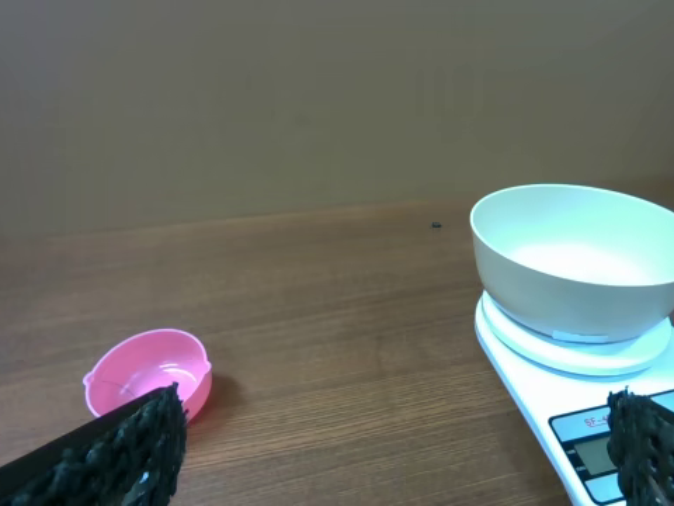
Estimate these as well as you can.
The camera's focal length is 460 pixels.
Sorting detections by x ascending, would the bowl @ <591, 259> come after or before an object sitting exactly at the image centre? after
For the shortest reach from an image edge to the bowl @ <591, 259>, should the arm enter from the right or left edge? right
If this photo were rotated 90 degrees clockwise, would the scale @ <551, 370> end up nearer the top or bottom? bottom
